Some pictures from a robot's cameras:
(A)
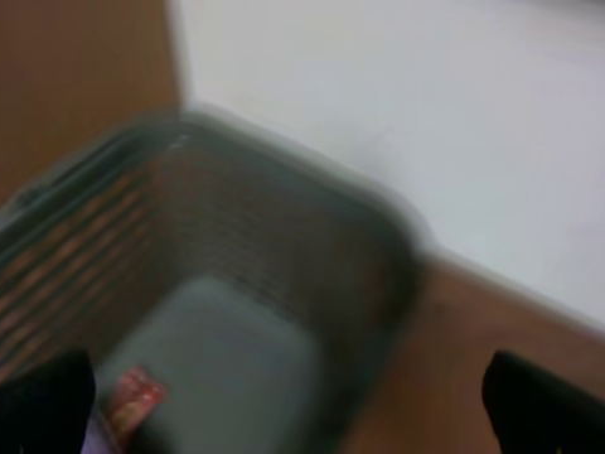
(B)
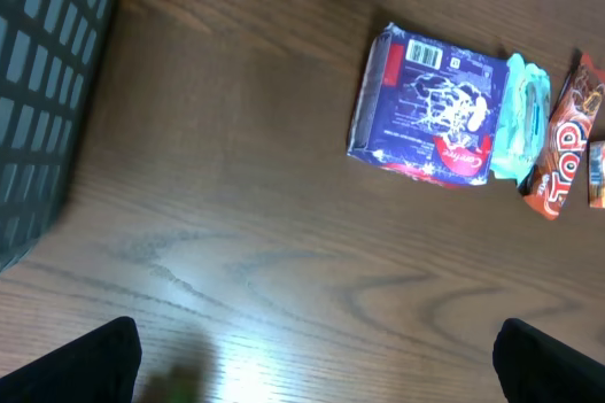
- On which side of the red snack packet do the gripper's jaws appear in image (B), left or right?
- left
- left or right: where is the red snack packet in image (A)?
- left
